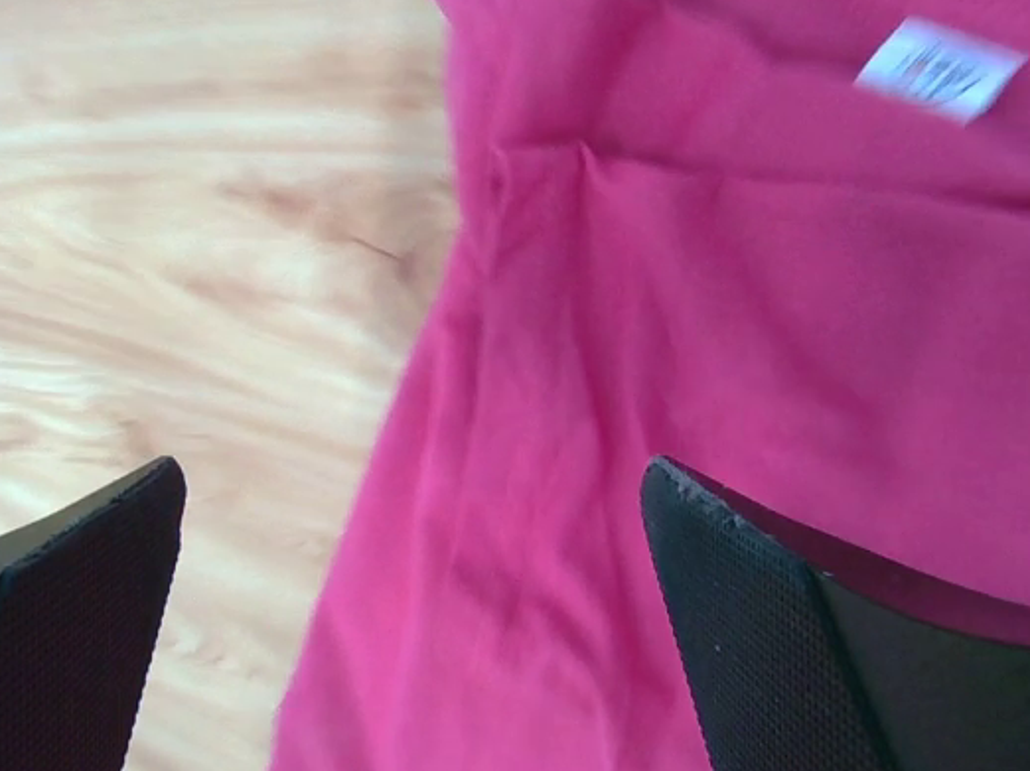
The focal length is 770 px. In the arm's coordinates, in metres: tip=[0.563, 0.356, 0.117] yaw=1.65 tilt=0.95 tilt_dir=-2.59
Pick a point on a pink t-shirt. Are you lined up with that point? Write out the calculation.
Pink t-shirt: at (736, 263)
Spot straight below the gripper: (576, 429)
Error right in the image ≈ 0.044 m
Error up in the image ≈ 0.046 m
Image right, in the arm's axes = (cos(yaw), sin(yaw)) = (cos(1.65), sin(1.65)) = (-0.079, 0.997)
Image up, in the arm's axes = (-sin(yaw), cos(yaw)) = (-0.997, -0.079)
Move = error right × image right + error up × image up = 0.044 × (-0.079, 0.997) + 0.046 × (-0.997, -0.079) = (-0.049, 0.040) m
New position = tip + move = (0.563, 0.356) + (-0.049, 0.040) = (0.514, 0.396) m
Length of the move = √((-0.049)² + 0.040²) = 0.063 m
Lined up (within 0.02 m)? 0.063 ≥ 0.02, so no
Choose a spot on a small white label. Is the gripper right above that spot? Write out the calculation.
Small white label: at (952, 71)
Spot straight below the gripper: (576, 429)
Error right in the image ≈ 0.088 m
Error up in the image ≈ 0.086 m
Image right, in the arm's axes = (cos(yaw), sin(yaw)) = (cos(1.65), sin(1.65)) = (-0.079, 0.997)
Image up, in the arm's axes = (-sin(yaw), cos(yaw)) = (-0.997, -0.079)
Move = error right × image right + error up × image up = 0.088 × (-0.079, 0.997) + 0.086 × (-0.997, -0.079) = (-0.093, 0.081) m
New position = tip + move = (0.563, 0.356) + (-0.093, 0.081) = (0.470, 0.437) m
Length of the move = √((-0.093)² + 0.081²) = 0.123 m
Lined up (within 0.02 m)? 0.123 ≥ 0.02, so no
